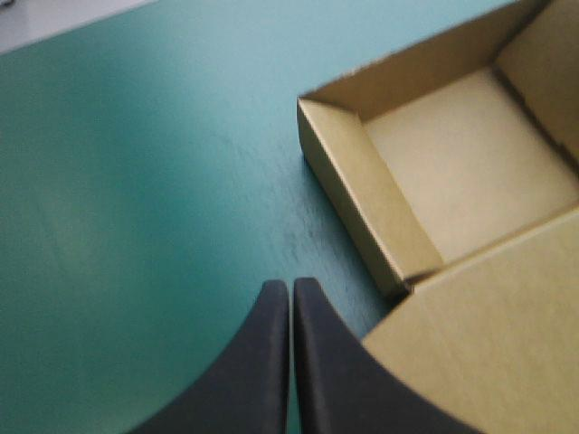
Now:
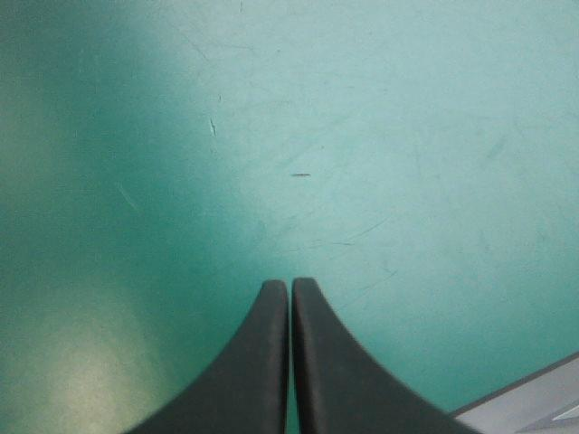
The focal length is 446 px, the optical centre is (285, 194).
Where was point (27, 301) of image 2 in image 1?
out of view
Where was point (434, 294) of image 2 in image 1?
out of view
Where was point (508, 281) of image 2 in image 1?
out of view
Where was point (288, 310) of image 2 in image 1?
on the gripper
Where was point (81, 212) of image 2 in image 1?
out of view
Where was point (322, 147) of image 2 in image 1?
out of view
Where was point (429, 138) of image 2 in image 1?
out of view
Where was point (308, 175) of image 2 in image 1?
out of view
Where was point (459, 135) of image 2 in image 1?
out of view
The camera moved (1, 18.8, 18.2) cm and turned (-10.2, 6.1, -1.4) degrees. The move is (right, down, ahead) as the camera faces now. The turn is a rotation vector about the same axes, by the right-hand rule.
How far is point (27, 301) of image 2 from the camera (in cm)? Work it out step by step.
Same point in image 1: out of view, so can't triangulate
Depth by eye ≈ 20.8 cm
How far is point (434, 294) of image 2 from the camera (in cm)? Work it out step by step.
Same point in image 1: out of view, so can't triangulate
Depth by eye ≈ 21.2 cm
